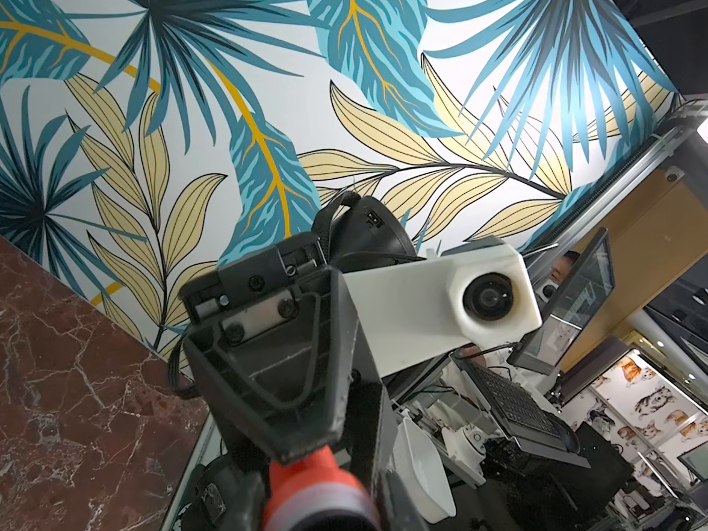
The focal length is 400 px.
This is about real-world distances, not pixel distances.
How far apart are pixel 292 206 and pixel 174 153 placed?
229 mm

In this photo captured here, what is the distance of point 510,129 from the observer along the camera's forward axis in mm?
708

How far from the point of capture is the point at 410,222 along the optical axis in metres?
0.754

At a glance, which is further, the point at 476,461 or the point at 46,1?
the point at 476,461

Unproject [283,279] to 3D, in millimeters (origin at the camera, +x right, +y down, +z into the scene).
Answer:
(-31, 6, 176)

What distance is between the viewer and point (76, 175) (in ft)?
2.307

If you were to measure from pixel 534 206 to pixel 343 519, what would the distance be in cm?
77.1

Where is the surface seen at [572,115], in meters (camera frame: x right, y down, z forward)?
(0.362, -0.235, 0.708)

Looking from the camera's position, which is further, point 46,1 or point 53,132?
point 53,132

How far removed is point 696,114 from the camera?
26.16 inches

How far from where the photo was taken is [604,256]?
69.0 centimetres

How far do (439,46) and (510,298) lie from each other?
592 millimetres

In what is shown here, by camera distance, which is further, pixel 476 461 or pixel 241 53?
pixel 476 461

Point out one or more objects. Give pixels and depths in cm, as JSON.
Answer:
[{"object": "red stamp", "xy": [315, 500], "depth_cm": 7.5}]

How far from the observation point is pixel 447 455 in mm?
1335

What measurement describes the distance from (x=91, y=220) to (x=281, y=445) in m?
0.815

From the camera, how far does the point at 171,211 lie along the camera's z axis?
2.402ft

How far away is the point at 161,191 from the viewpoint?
719mm
